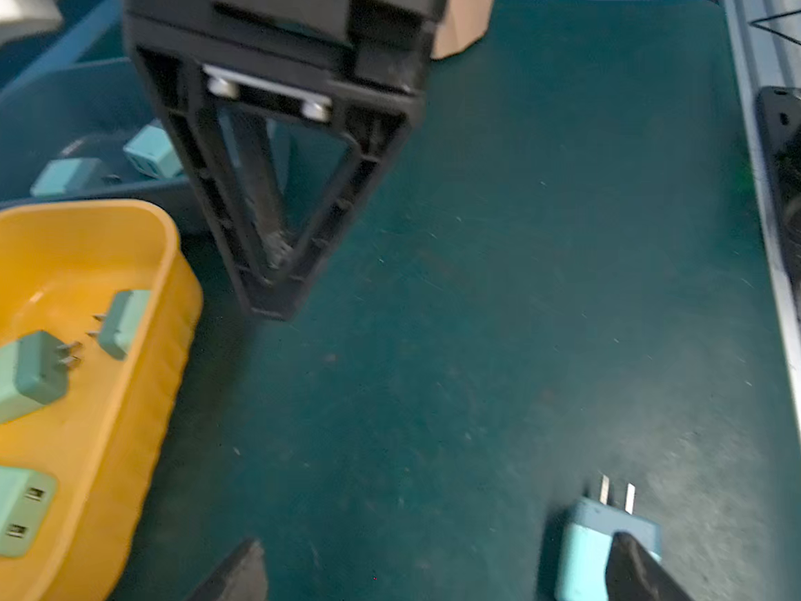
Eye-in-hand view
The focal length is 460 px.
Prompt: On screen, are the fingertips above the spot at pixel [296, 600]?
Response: yes

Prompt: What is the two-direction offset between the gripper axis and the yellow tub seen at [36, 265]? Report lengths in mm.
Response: left 282 mm, down 57 mm

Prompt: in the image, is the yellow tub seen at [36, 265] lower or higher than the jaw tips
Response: higher

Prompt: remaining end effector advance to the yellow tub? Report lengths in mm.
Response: approximately 231 mm

